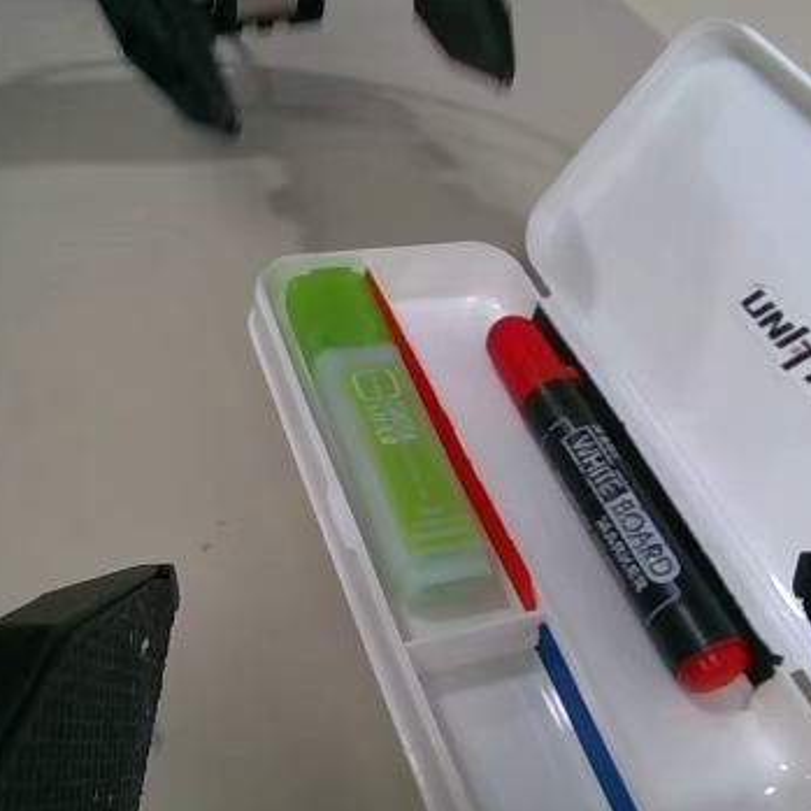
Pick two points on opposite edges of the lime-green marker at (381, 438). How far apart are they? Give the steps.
Physical size ≈ 2.5 cm
Endpoints: (340, 455), (428, 420)
Size in pixels = sqrt((428 - 340)^2 + (455 - 420)^2) = 95 px
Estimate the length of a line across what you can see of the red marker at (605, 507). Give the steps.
Physical size ≈ 1.7 cm
Endpoints: (583, 522), (640, 486)
Size in pixels = sqrt((640 - 583)^2 + (522 - 486)^2) = 67 px
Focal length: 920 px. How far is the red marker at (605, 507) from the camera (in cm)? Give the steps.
Depth = focal length * physical size / size in pixels = 920 * 1.7 / 67 = 23.3 cm
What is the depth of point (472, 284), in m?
0.292
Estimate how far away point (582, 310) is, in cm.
27.0
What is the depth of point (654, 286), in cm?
25.4
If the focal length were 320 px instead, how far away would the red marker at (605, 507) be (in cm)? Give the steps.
Depth = focal length * physical size / size in pixels = 320 * 1.7 / 67 = 8.1 cm
